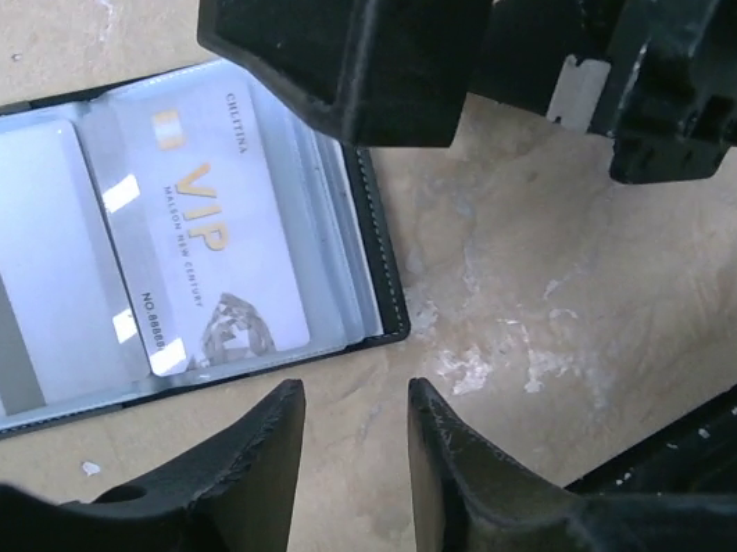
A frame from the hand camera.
Query: how far the open card holder seen at [157, 254] from the tan table seen at [600, 311]
Report lengths in inches. Digits only.
Result: 6
Query: is the point at [507, 81] nearer to camera compared to the point at [483, 348]
Result: Yes.
Query: distance from camera to the open card holder seen at [157, 254]? Report lengths in inches. Digits only.
Result: 7
Query: Depth estimate for the point at [124, 178], please. Report lengths in inches. Digits only.
Result: 7
Query: Let me know the depth of the tan table seen at [600, 311]. Report lengths in inches. Digits only.
Result: 8
Query: How far into the scene is the point at [271, 333], counting from the camera? Report lengths in inches. Digits only.
Result: 7
Query: Estimate how far the point at [689, 139] lies from the point at [271, 333] in the physical scene. Report lengths in inches. Digits only.
Result: 5
Query: From the viewpoint of this shot, is the point at [328, 186] under 5 inches away?
Result: No.
